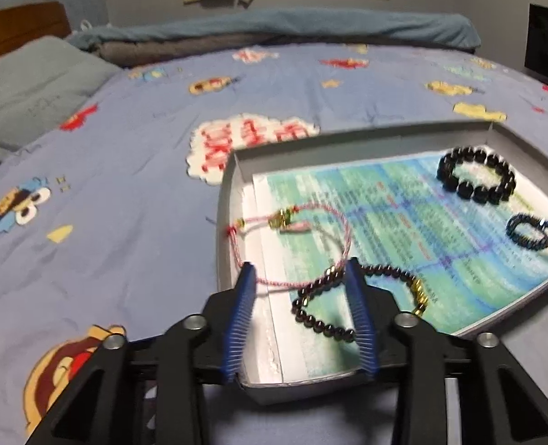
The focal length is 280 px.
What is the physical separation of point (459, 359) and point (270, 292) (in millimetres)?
111

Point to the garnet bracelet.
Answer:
[346,299]

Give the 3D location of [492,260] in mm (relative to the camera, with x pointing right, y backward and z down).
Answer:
(147, -148, 29)

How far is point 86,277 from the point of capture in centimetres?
17.2

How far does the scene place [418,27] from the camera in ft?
2.71

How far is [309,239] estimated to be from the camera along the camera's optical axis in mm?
188

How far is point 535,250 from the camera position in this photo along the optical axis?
141 mm

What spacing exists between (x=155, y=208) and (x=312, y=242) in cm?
13.7

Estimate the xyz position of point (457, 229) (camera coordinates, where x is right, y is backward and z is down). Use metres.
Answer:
(0.133, -0.174, 0.008)

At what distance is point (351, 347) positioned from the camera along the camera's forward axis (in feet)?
0.42

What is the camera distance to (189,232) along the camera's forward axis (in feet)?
0.67

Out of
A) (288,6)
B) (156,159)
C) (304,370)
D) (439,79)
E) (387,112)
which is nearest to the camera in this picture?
(304,370)

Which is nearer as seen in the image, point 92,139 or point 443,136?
point 443,136

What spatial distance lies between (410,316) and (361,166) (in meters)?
0.19

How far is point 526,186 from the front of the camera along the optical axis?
0.623ft

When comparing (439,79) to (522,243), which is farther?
(439,79)

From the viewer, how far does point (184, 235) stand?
0.20 metres

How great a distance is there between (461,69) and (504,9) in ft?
4.82
